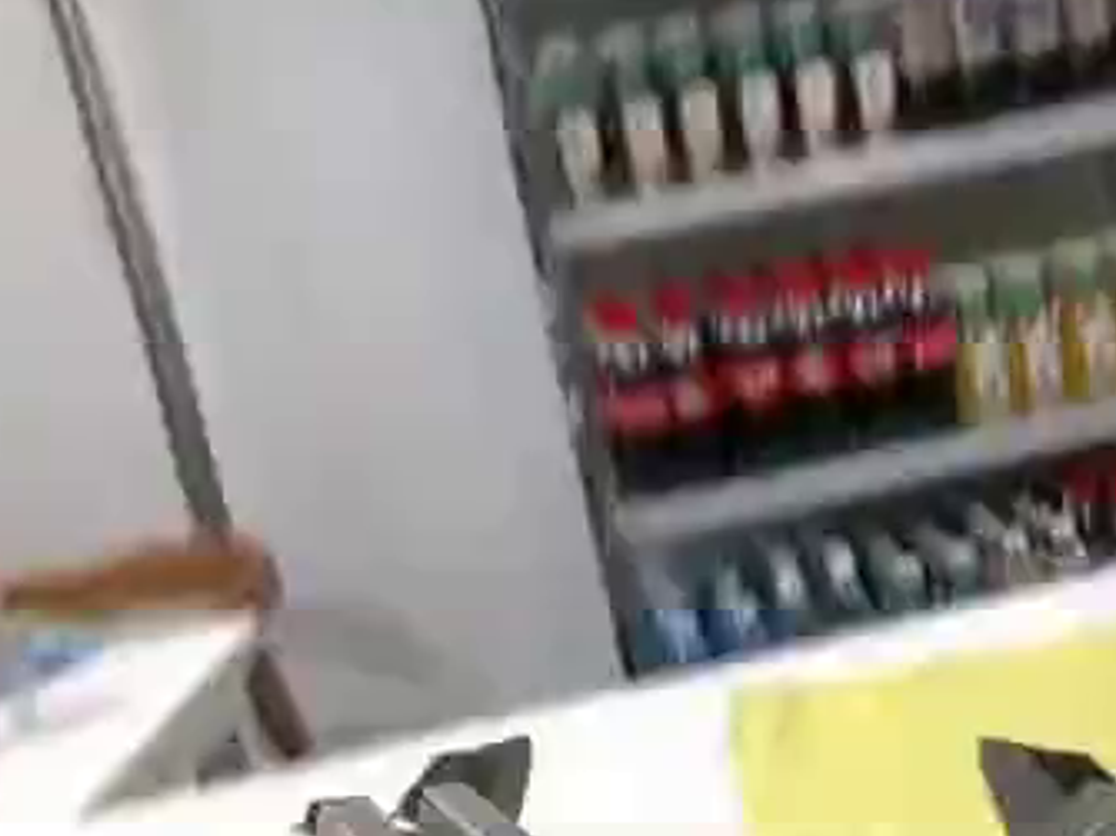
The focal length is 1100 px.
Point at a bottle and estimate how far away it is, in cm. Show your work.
Position in the image: (677, 41)
Edge pixels: (677, 14), (706, 178)
Size in pixels = sqrt((706 - 677)^2 + (178 - 14)^2) = 167 px
True size ≈ 19.3 cm
Distance from the camera = focal length * true size / size in pixels = 1100 * 19.3 / 167 = 127.1 cm
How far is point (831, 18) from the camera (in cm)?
126.4
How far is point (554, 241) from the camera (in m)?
1.165
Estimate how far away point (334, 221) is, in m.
1.780
